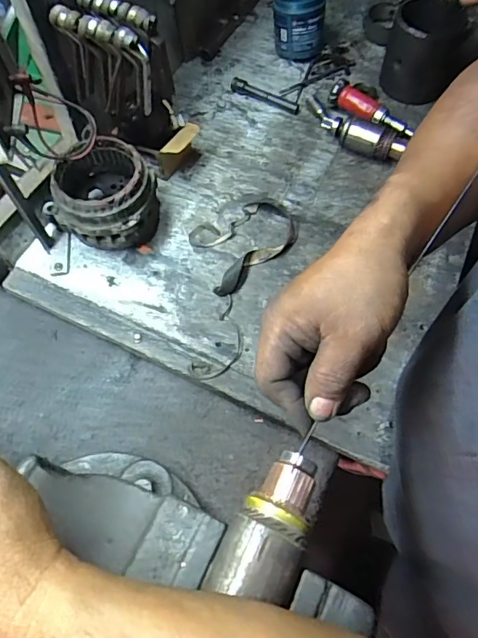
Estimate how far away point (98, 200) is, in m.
0.625
